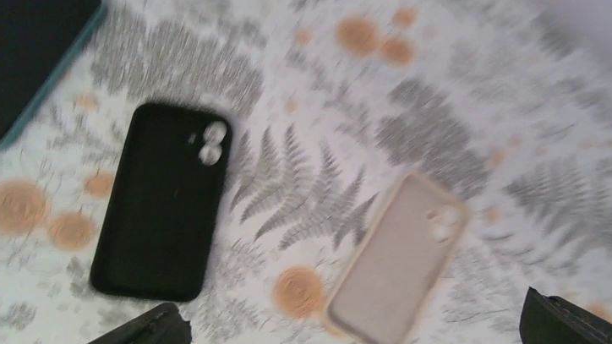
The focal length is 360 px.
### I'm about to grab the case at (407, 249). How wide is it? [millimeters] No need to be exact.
about 76 millimetres

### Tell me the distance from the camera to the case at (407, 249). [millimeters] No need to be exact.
about 323 millimetres

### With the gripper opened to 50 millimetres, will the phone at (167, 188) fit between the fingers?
no

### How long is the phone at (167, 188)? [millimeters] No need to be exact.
about 151 millimetres

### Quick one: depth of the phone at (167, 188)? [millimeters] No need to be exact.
about 285 millimetres

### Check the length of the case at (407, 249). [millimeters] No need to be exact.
about 153 millimetres

